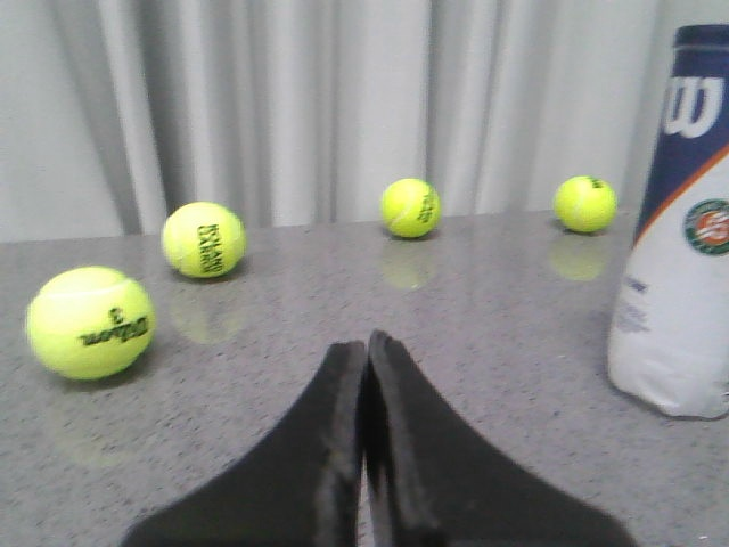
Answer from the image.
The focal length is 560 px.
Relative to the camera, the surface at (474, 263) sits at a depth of 0.55 metres.
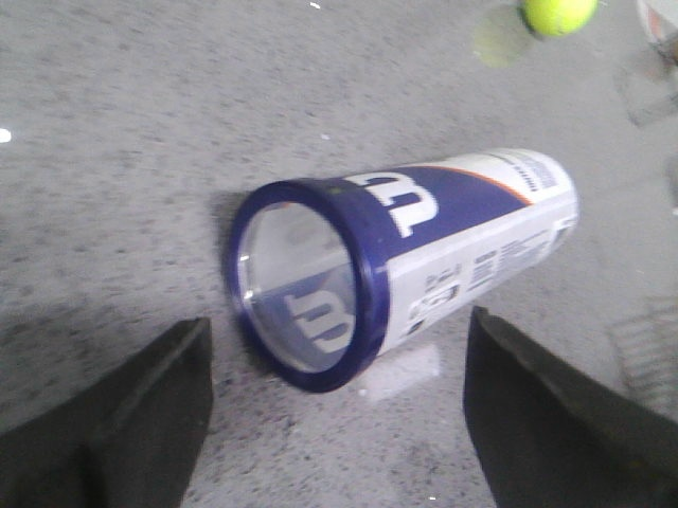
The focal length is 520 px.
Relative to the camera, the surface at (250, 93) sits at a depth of 0.25 metres.
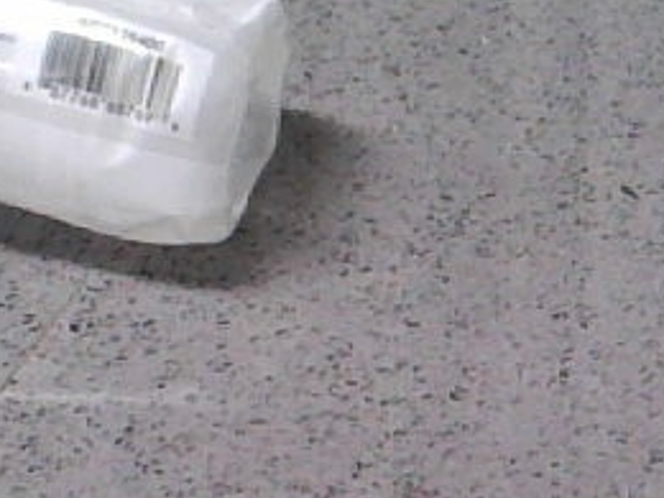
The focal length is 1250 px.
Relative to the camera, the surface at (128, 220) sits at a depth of 0.30 metres.
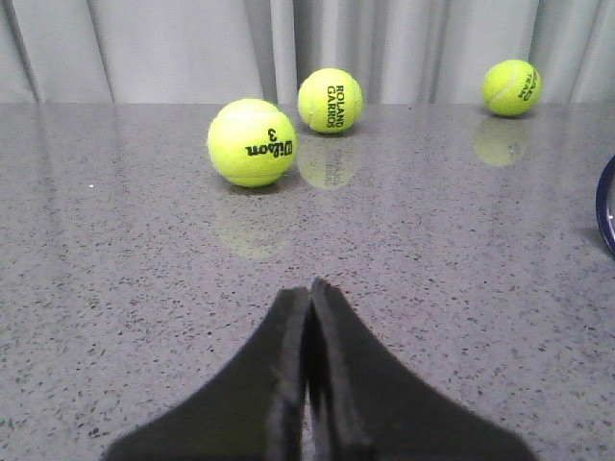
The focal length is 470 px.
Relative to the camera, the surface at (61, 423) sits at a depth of 0.18 metres.
